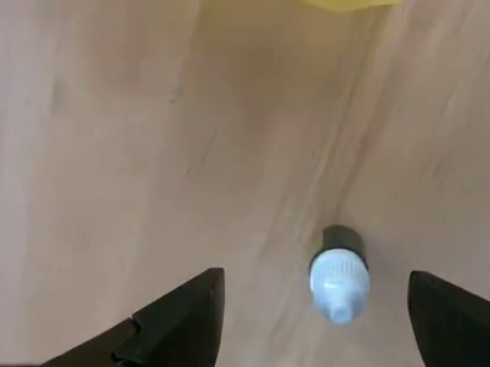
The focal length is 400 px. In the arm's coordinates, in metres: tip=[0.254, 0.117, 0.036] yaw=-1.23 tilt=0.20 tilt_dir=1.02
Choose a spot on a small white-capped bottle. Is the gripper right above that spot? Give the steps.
Small white-capped bottle: pixel (338, 266)
Going straight down, the gripper lands at: (325, 290)
Offset right in the picture ≈ 0.004 m
Offset up in the picture ≈ 0.005 m
Picture right, in the arm's axes = (cos(yaw), sin(yaw)) = (cos(-1.23), sin(-1.23)) = (0.334, -0.942)
Picture up, in the arm's axes = (-sin(yaw), cos(yaw)) = (0.942, 0.334)
Move = offset right × picture right + offset up × picture up = 0.004 × (0.334, -0.942) + 0.005 × (0.942, 0.334) = (0.006, -0.002) m
Goal = tip + move = (0.254, 0.117) + (0.006, -0.002) = (0.260, 0.115) m
Length of the move = √(0.006² + (-0.002)²) = 0.006 m
Lined up (within 0.02 m)? 0.006 < 0.02, so yes
